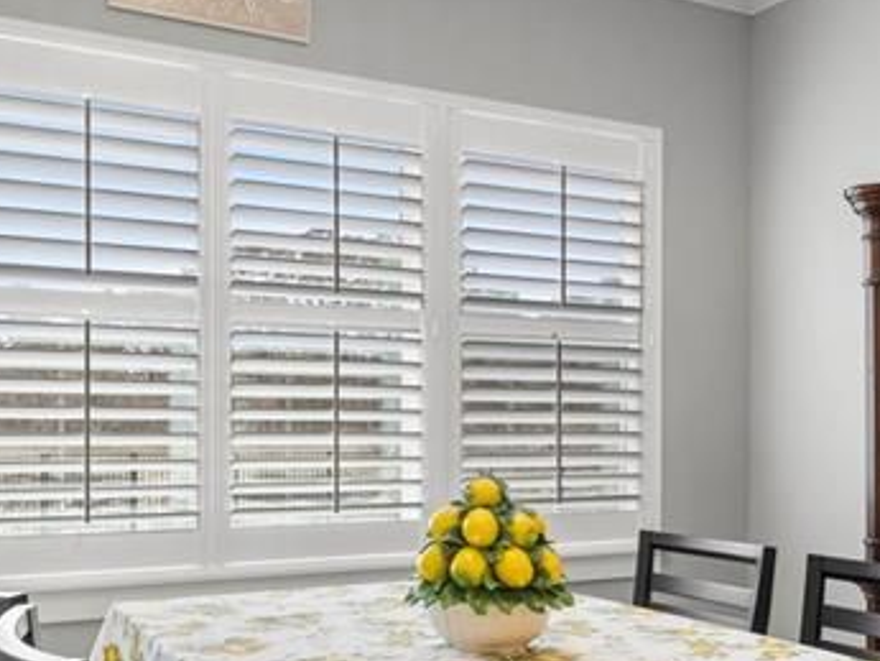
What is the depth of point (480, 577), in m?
1.945
